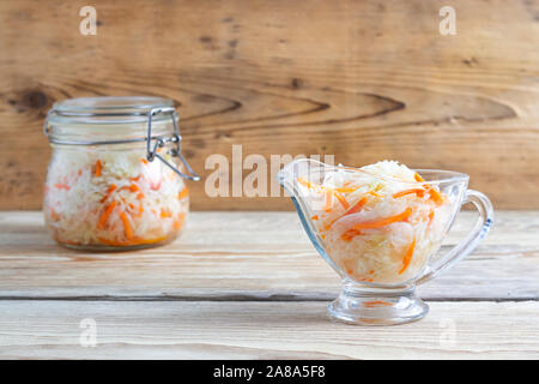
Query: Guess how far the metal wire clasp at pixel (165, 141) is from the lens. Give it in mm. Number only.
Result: 945
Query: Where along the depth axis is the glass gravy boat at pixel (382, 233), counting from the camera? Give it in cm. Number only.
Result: 72.2
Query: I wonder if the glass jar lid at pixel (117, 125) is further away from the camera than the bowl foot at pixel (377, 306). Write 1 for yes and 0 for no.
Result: 1
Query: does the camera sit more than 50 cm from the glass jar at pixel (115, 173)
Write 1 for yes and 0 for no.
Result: 1
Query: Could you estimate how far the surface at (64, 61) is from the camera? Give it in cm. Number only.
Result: 113.0
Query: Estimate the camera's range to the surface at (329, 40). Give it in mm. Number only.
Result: 1116
